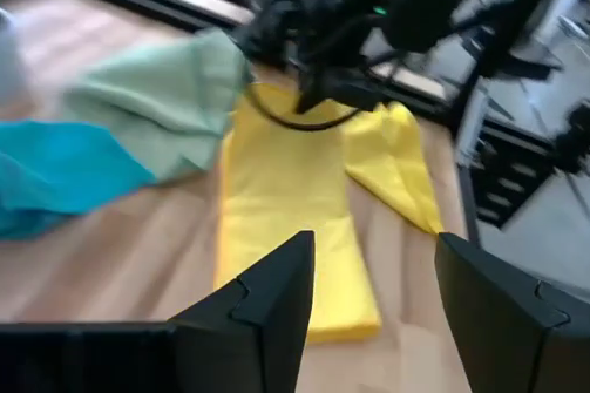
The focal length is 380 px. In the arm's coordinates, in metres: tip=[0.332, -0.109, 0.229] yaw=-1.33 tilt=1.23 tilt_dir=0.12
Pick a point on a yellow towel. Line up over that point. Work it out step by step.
Yellow towel: pixel (283, 197)
Going straight down, the gripper lands: below the image
Offset right in the image ≈ -0.014 m
Offset up in the image ≈ 0.256 m
Image right, in the arm's axes = (cos(yaw), sin(yaw)) = (cos(-1.33), sin(-1.33)) = (0.238, -0.971)
Image up, in the arm's axes = (-sin(yaw), cos(yaw)) = (0.971, 0.238)
Move = offset right × image right + offset up × image up = -0.014 × (0.238, -0.971) + 0.256 × (0.971, 0.238) = (0.245, 0.075) m
Goal = tip + move = (0.332, -0.109) + (0.245, 0.075) = (0.577, -0.034) m
Distance to move = √(0.245² + 0.075²) = 0.256 m
Already lined up (within 0.02 m)? 0.256 ≥ 0.02, so no
